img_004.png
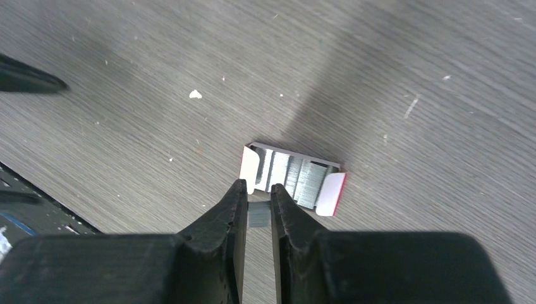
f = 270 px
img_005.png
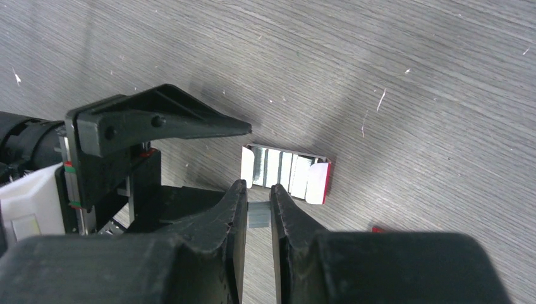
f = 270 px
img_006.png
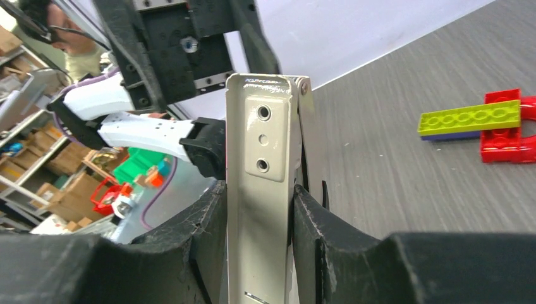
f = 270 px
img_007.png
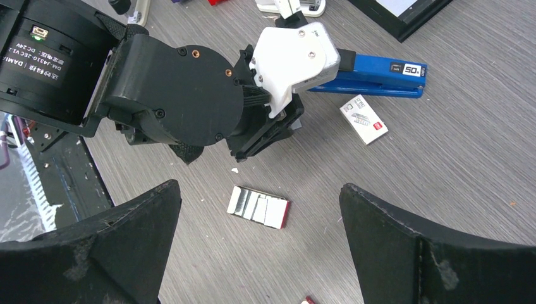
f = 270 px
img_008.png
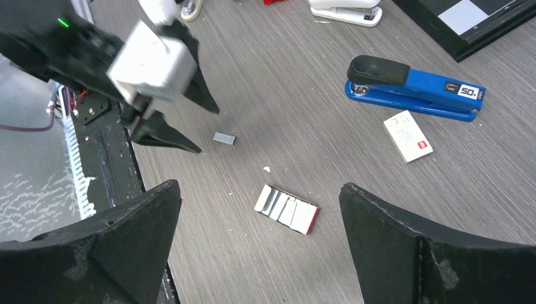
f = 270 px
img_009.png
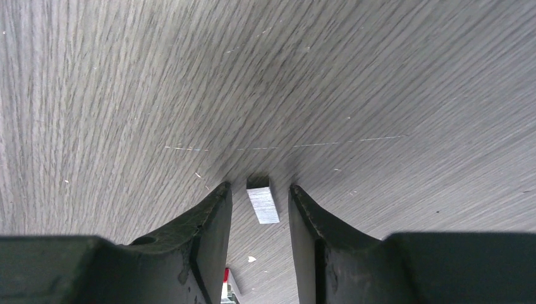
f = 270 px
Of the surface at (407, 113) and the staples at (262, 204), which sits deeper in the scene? staples at (262, 204)
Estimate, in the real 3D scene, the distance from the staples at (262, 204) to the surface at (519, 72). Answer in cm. 12
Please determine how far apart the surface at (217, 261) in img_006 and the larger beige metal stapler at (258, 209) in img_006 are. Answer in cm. 3
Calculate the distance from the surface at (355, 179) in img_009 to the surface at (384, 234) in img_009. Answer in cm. 7
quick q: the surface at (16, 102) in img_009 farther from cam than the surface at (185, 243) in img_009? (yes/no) Yes.
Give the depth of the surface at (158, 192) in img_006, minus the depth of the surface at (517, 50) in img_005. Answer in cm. 61
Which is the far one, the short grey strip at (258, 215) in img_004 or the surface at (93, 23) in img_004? surface at (93, 23) in img_004
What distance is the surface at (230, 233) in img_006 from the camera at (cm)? 13
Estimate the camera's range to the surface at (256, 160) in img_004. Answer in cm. 20
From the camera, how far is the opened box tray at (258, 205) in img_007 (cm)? 35
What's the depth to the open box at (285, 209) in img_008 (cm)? 34
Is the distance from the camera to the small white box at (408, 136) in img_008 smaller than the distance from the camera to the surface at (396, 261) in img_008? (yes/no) No.
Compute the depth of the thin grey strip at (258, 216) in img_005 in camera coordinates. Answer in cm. 15
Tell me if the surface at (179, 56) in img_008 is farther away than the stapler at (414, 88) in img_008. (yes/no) No.
